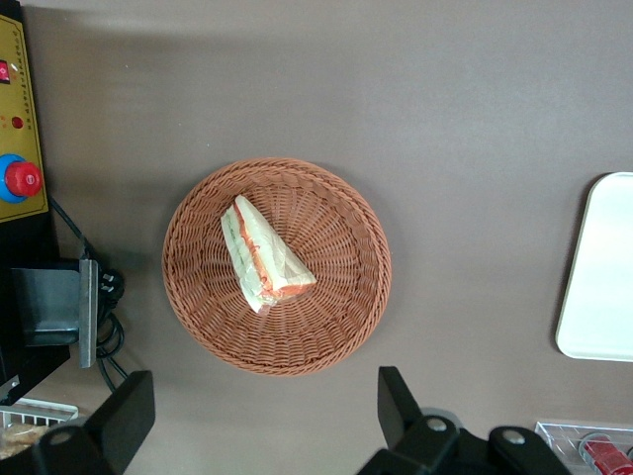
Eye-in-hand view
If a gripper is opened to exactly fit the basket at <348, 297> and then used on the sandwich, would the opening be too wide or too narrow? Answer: too wide
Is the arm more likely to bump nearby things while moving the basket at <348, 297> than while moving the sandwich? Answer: yes
